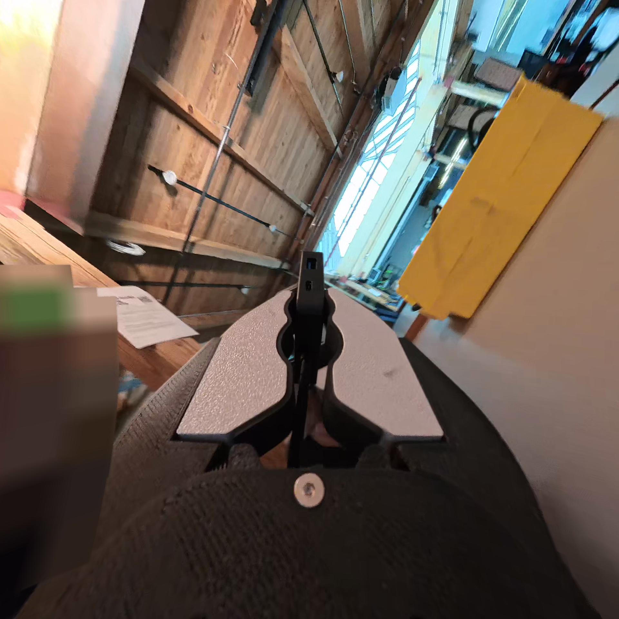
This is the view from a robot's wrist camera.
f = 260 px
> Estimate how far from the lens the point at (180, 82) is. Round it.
95 in
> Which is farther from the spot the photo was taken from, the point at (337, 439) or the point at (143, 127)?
The point at (143, 127)
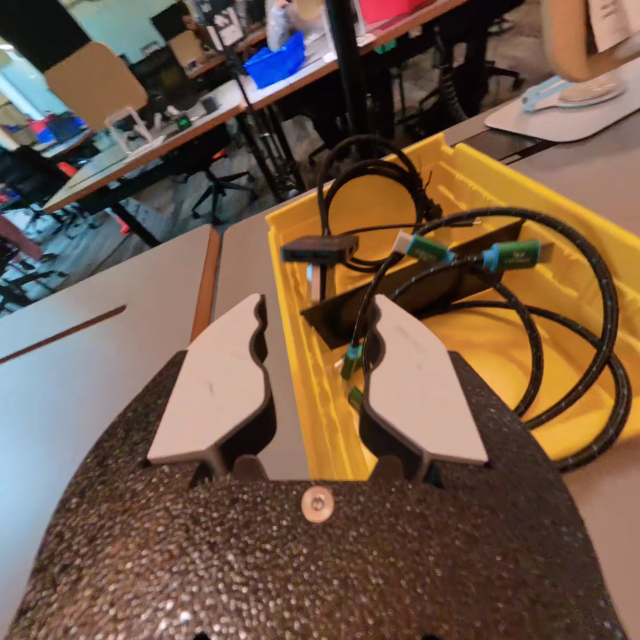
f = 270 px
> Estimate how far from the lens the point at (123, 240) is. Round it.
112 in
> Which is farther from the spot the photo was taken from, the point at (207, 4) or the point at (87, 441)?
The point at (207, 4)
